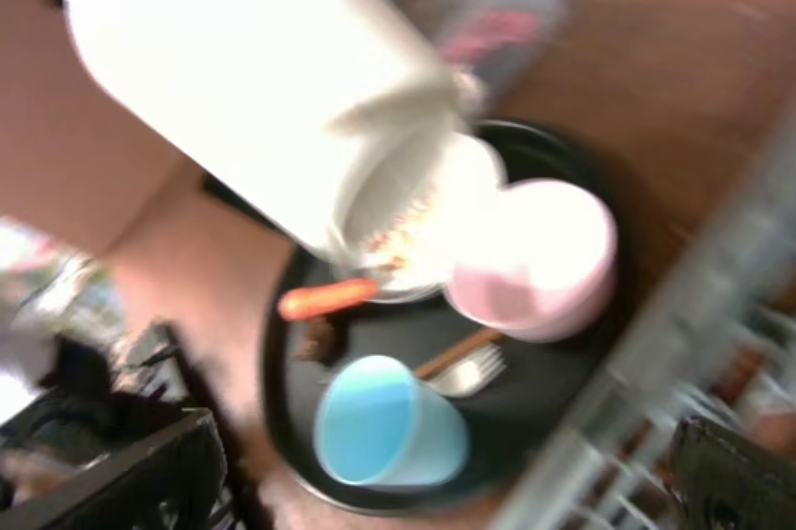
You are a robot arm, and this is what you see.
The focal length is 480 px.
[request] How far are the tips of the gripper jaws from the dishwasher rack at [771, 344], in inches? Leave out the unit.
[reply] 9.7
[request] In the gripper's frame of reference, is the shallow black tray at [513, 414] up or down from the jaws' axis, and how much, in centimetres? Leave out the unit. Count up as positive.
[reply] -16.4
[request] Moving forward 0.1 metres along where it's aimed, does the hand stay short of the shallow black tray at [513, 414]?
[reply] yes
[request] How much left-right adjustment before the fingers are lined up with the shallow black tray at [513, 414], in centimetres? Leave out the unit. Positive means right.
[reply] +4.5
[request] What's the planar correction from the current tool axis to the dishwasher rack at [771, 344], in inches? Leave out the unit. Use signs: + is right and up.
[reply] (+7.0, -3.1)
